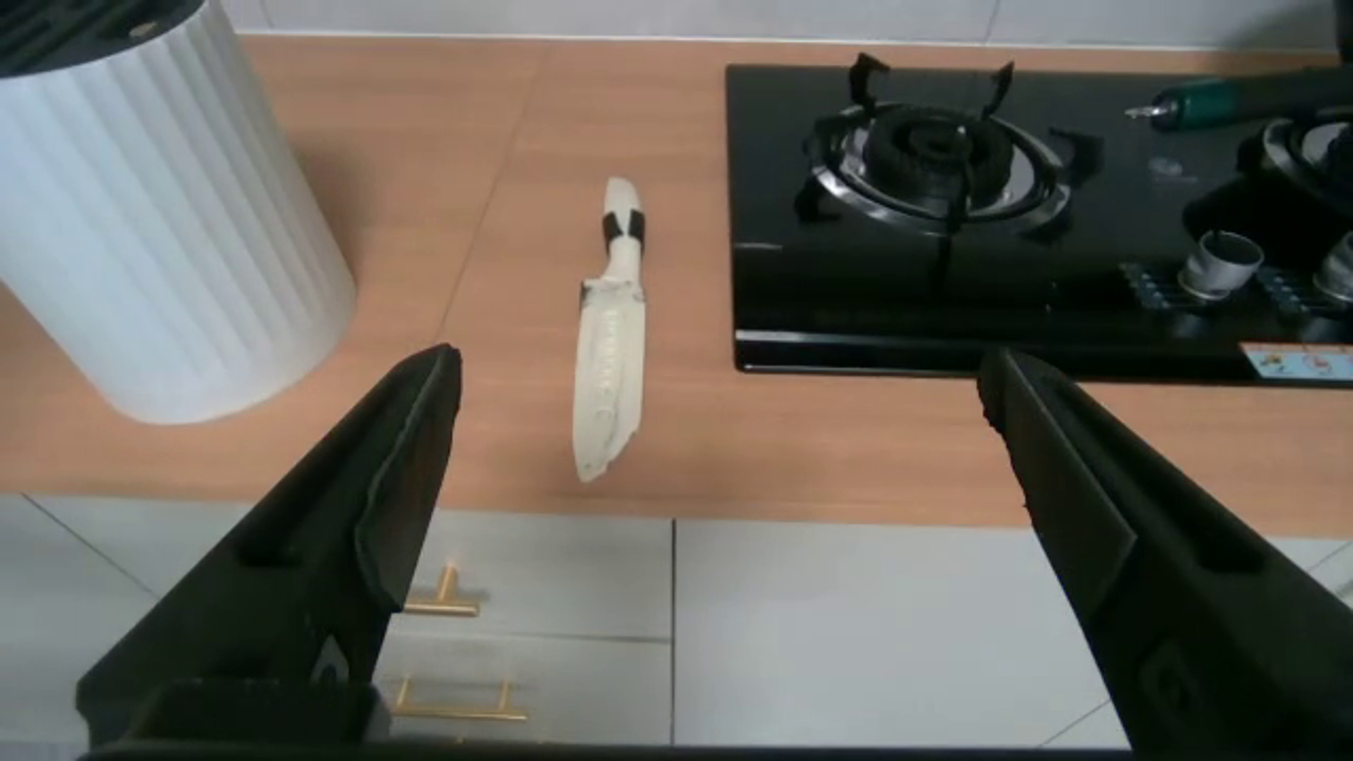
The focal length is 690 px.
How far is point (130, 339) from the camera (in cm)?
36.1
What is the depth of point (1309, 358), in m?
0.426
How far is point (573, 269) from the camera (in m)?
0.473
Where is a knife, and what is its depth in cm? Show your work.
Location: (607, 381)
Edges: (579, 328), (643, 331)
Span in the image = √((643 − 579)² + (331 − 328)²) = 64 px
True span ≈ 3.9 cm
Distance from the camera = focal length × true span / span in the image = 690 × 3.9 / 64 = 42.0 cm
